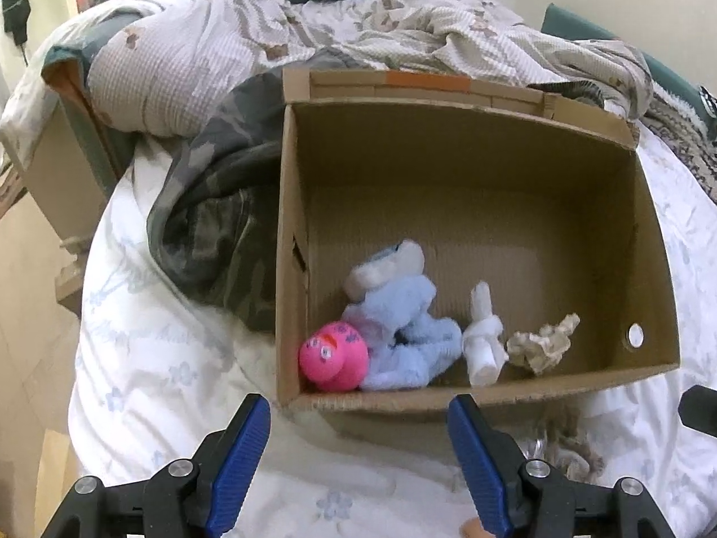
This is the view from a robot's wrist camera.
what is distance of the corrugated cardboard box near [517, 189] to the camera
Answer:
29.1 cm.
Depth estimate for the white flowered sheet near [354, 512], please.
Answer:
20.0 cm.
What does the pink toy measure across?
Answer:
4.2 cm.
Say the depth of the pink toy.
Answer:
20.6 cm.
